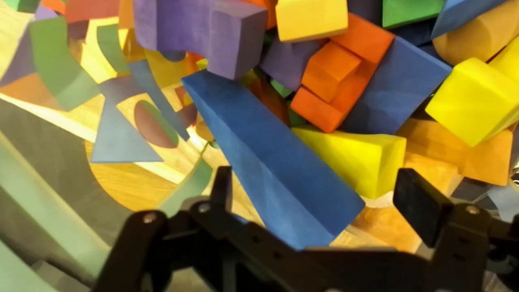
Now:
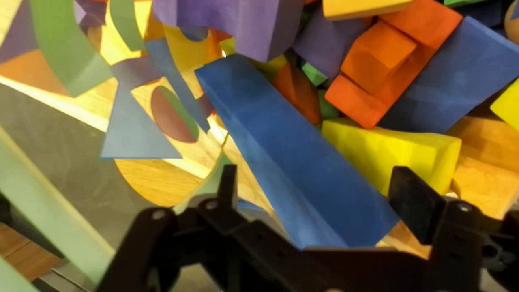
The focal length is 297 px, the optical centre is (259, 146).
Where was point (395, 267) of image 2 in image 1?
on the gripper
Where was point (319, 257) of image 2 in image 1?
on the gripper
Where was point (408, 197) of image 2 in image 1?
on the gripper
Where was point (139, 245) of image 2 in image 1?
on the gripper
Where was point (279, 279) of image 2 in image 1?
on the gripper
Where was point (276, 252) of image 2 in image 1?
on the gripper
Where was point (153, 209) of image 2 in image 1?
on the gripper
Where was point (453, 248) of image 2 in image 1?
on the gripper
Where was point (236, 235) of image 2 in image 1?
on the gripper
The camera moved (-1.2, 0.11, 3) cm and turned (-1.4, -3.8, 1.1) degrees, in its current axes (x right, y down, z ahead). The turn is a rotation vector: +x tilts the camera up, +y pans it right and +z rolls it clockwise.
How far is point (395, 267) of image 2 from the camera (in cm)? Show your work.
Same point in image 1: it moves with the camera, so can't triangulate
Depth by eye ≈ 8.8 cm
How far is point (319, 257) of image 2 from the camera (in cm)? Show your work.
Same point in image 1: it moves with the camera, so can't triangulate
Depth by eye ≈ 9.1 cm
